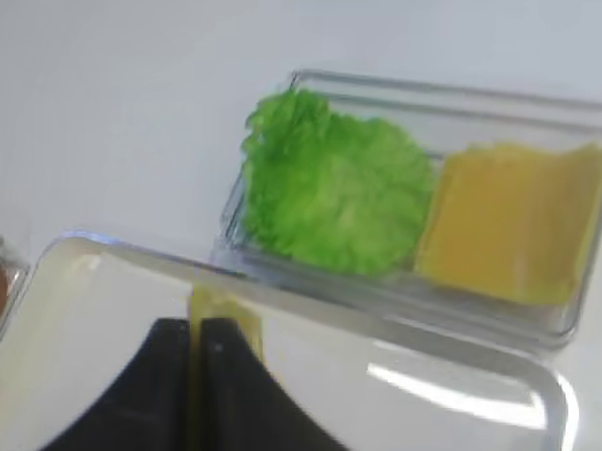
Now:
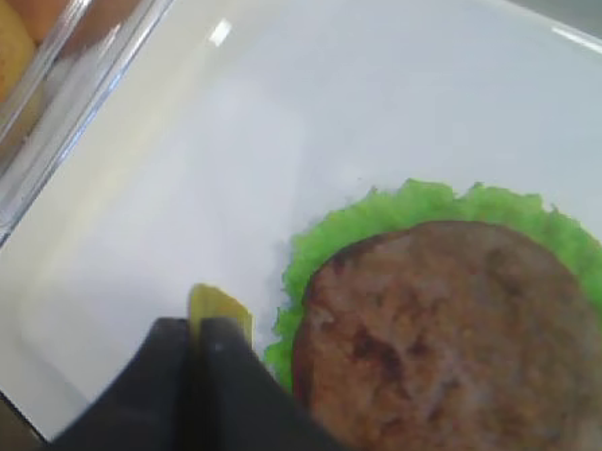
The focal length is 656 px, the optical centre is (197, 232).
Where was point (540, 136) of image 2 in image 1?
hidden
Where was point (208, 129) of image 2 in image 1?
[47, 379]
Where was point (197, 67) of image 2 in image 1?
[37, 344]
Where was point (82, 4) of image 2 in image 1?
out of view
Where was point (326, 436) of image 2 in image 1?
on the gripper
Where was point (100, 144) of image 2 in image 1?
out of view
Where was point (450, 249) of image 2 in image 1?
hidden
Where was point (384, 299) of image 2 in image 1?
out of view
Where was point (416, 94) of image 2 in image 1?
hidden
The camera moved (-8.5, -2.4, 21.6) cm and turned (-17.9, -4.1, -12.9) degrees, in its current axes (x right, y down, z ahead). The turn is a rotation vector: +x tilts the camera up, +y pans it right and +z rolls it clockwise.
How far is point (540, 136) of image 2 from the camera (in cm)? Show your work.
Same point in image 1: hidden, so can't triangulate
Depth ≈ 23.9 cm
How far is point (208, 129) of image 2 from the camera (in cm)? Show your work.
Same point in image 1: (47, 379)
Lens distortion: small
Corrected for the turn = (47, 379) rotated by (17.9, 4.1, 12.9) degrees = (92, 142)
Shift in x = 92 − 208 = -116 px
Pixels from centre = 92 − 197 = -105 px
Depth = (focal length × move right − pixels from centre × move ahead) ÷ shift = (656 × (-8.5) − (-105) × 21.6) ÷ (-116) = (-5576 − (-2268)) ÷ (-116) = -3308 ÷ (-116) = 28.5 cm
